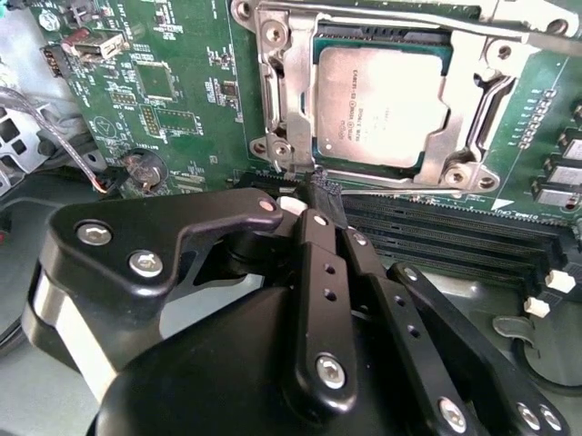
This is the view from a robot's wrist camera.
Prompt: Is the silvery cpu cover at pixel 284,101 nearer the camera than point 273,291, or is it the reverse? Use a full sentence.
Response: When the silvery cpu cover at pixel 284,101 and point 273,291 are compared by distance to the camera, the closer is point 273,291.

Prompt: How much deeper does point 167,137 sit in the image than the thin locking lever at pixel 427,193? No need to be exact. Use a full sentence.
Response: In this image, point 167,137 is behind the thin locking lever at pixel 427,193 by roughly 0.03 m.

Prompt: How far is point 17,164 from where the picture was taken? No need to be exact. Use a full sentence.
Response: In this image, the depth of point 17,164 is roughly 0.22 m.

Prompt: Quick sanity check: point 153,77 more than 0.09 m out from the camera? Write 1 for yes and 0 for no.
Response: 1

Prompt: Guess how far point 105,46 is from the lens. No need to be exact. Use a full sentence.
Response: Point 105,46 is at a depth of 0.14 m.

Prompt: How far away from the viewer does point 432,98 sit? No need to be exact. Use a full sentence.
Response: From the lens, point 432,98 is about 0.12 m away.

